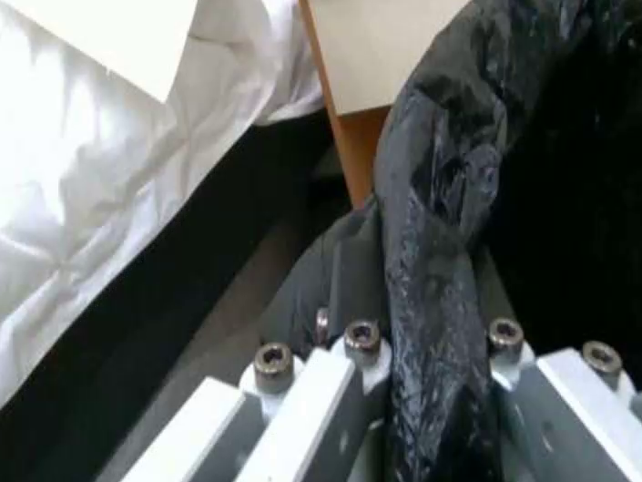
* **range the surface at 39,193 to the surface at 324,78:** 37 centimetres
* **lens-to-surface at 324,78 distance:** 62 centimetres
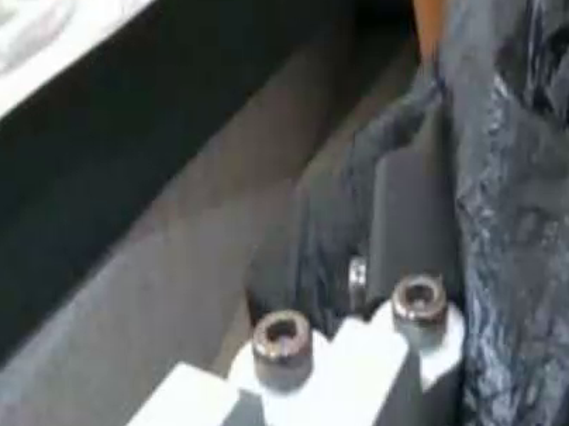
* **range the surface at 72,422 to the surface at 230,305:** 22 centimetres
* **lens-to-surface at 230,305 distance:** 72 centimetres
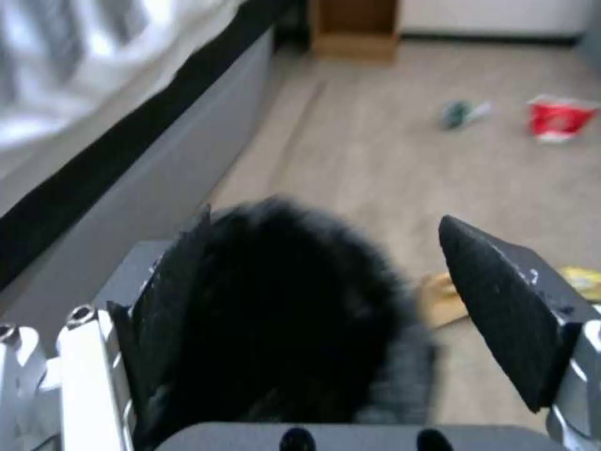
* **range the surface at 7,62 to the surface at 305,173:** 65 centimetres
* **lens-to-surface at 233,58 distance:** 89 centimetres
